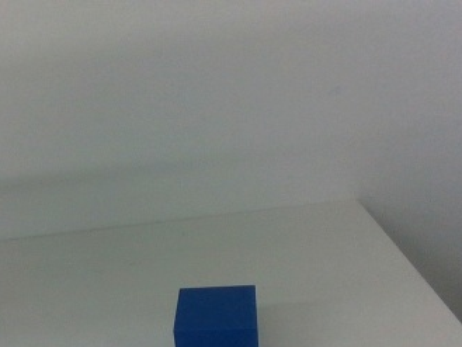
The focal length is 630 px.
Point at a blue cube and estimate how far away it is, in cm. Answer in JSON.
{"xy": [216, 342], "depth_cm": 37.0}
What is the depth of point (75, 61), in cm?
56.6
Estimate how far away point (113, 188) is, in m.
0.625
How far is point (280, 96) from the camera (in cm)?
58.8
